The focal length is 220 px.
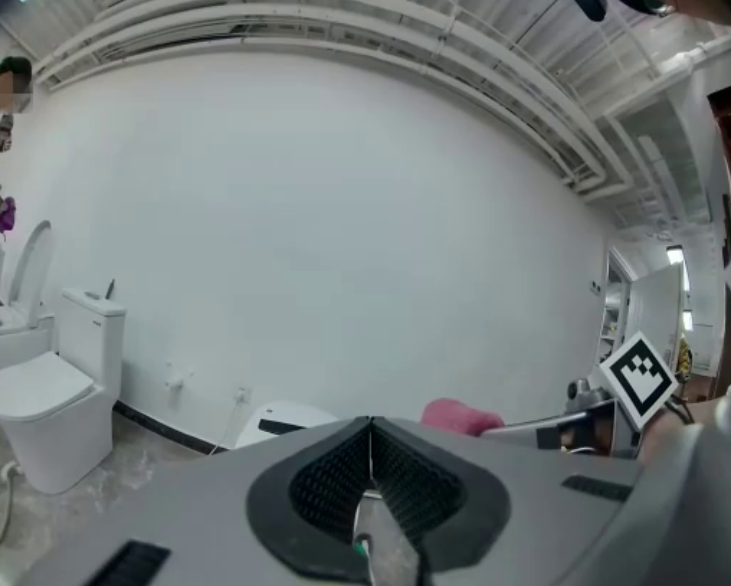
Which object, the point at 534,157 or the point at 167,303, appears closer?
the point at 167,303

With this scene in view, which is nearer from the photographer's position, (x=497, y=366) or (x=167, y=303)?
(x=167, y=303)

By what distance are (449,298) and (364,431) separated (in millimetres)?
1098

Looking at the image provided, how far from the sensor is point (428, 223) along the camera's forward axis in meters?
1.11

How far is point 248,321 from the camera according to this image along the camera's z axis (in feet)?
3.00

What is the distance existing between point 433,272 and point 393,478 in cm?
108.5

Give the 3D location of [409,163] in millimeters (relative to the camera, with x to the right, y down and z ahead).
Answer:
(239, -725, 1117)

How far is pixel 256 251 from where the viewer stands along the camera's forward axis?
0.95 metres

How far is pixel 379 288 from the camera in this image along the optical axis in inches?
40.62

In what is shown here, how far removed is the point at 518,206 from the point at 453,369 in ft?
3.80

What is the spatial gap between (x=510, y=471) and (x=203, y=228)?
1.25m

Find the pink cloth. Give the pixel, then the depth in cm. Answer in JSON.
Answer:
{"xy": [459, 418], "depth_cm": 18.6}

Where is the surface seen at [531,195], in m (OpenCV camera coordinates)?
(1.186, -0.733, 1.287)

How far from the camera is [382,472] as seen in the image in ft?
0.28

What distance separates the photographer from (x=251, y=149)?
0.97 meters

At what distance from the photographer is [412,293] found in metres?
1.06

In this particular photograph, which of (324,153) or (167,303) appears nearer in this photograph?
(167,303)

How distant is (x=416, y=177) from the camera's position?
111.8 cm
